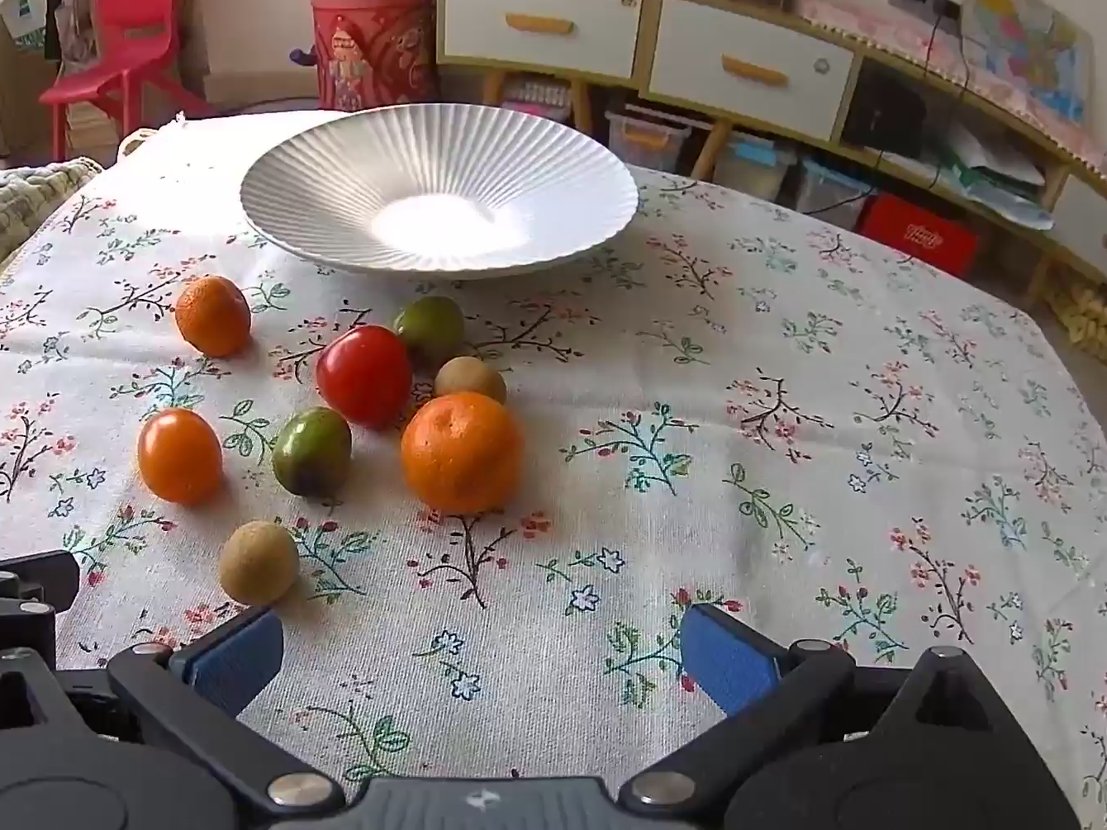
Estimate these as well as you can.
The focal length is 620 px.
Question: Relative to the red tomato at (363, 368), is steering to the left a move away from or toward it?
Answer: Toward

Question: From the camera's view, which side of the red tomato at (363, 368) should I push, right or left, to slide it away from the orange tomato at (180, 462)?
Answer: Left

